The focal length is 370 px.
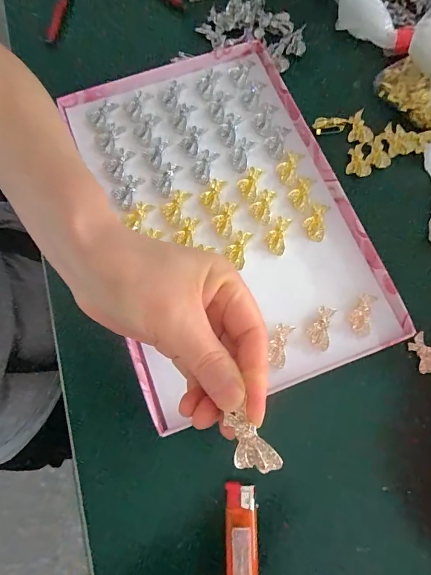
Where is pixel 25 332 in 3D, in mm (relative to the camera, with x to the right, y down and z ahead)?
(-191, 45, 370)

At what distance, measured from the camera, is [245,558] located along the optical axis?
0.755ft

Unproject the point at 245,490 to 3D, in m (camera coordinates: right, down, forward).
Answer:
(0.020, 0.132, 0.240)

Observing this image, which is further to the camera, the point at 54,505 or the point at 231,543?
the point at 54,505

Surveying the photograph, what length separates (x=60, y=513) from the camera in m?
0.953

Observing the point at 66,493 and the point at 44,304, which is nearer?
the point at 44,304

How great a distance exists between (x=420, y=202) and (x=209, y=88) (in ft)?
0.690

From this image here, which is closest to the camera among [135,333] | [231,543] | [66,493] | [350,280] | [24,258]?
[135,333]

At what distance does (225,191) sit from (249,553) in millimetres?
256

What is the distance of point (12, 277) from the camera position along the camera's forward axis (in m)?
0.354

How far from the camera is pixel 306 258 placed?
27.9 centimetres

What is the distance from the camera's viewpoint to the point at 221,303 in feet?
0.619

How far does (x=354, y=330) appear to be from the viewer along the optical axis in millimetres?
264

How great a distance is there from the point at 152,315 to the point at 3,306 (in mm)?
252

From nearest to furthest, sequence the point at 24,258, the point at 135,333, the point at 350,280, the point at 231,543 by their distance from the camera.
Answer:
1. the point at 135,333
2. the point at 231,543
3. the point at 350,280
4. the point at 24,258

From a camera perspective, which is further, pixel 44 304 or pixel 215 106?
pixel 44 304

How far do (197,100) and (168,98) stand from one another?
0.98 inches

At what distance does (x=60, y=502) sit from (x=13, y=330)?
2.652 ft

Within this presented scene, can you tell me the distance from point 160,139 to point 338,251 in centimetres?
17.4

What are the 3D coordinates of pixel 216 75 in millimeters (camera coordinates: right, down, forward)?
(1, -185, 322)

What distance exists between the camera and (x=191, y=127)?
318 millimetres

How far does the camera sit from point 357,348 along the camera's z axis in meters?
0.262

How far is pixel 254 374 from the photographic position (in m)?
0.172
